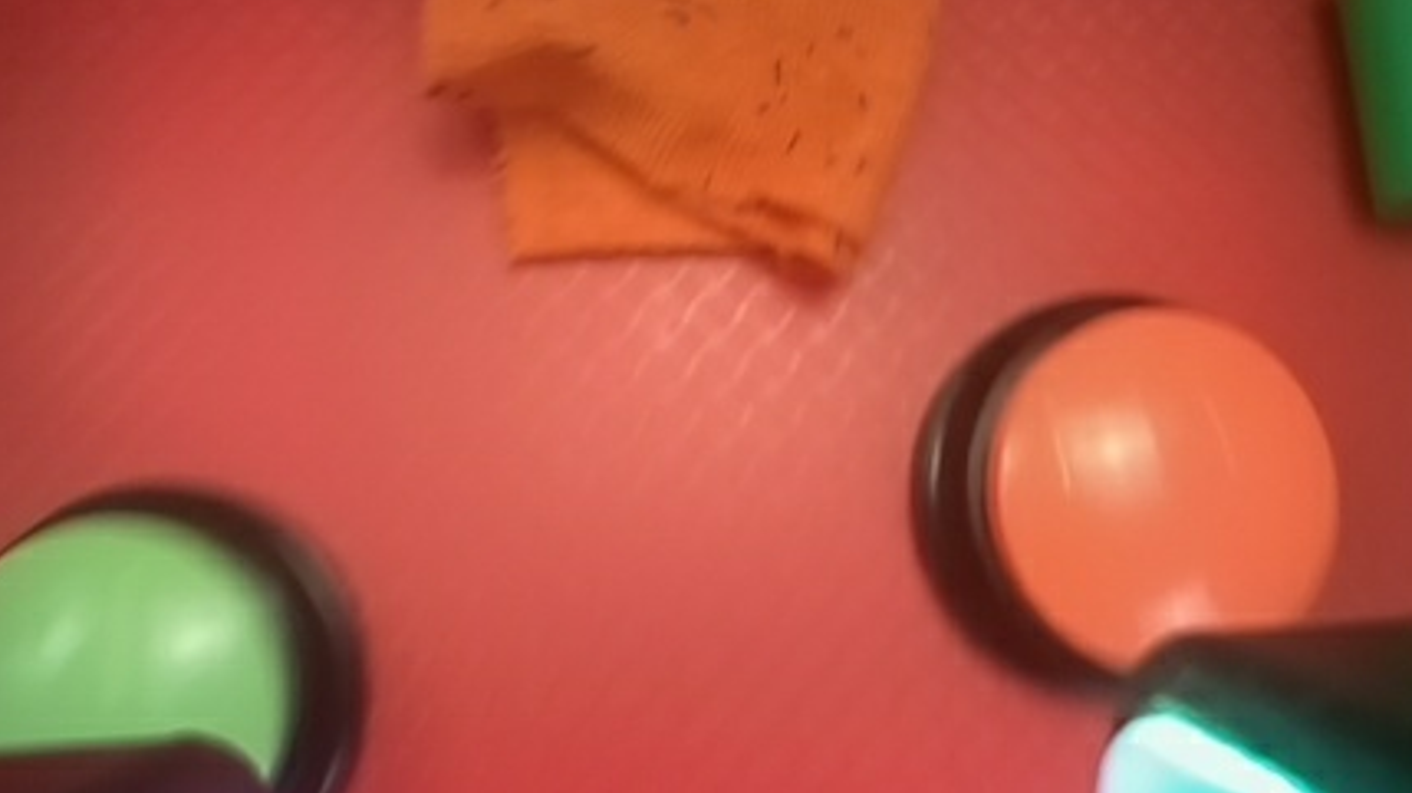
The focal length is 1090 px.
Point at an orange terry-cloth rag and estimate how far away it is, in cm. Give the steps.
Pixel: (692, 47)
Opposite edges: (421, 55), (921, 75)
Apparent span = sqrt((921 - 421)^2 + (75 - 55)^2) = 500 px
Actual span ≈ 10.1 cm
Distance from the camera = focal length * actual span / apparent span = 1090 * 10.1 / 500 = 22.0 cm
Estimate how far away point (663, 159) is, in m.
0.232
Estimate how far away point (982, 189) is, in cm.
25.0
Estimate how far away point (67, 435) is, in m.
0.231
